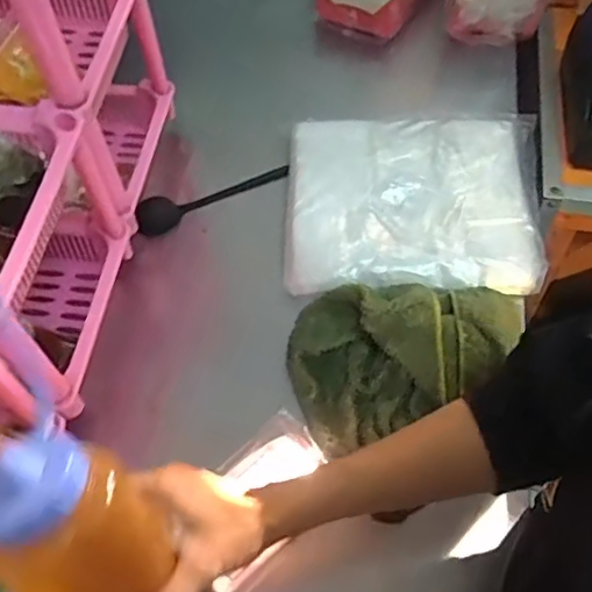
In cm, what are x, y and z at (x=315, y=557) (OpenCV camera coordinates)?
(1.8, 22.8, 56.2)

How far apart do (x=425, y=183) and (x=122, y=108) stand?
0.364 meters

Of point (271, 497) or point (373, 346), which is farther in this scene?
point (373, 346)

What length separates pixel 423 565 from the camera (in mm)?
565

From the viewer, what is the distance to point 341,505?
427 millimetres

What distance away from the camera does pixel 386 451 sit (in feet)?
1.431

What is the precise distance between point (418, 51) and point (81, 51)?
433 millimetres

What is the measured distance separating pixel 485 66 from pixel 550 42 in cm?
9.3

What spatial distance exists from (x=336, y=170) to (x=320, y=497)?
0.389 meters

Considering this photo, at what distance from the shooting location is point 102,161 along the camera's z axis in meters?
0.605

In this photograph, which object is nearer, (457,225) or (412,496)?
(412,496)

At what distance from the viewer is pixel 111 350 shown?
27.28 inches

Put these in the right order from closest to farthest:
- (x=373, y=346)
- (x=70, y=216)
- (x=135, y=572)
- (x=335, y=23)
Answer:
(x=135, y=572), (x=373, y=346), (x=70, y=216), (x=335, y=23)

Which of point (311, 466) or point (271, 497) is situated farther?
point (311, 466)

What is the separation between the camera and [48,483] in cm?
33.9

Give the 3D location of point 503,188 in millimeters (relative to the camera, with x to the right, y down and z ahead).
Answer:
(218, -112, 683)

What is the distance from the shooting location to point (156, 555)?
0.386 meters

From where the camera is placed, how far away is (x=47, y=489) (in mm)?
336

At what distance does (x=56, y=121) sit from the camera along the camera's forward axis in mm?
534

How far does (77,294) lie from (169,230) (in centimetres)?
11.9

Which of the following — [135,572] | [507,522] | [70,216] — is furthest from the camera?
[70,216]

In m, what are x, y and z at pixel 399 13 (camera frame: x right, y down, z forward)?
(0.134, -0.359, 0.845)

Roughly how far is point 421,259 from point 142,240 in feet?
0.988
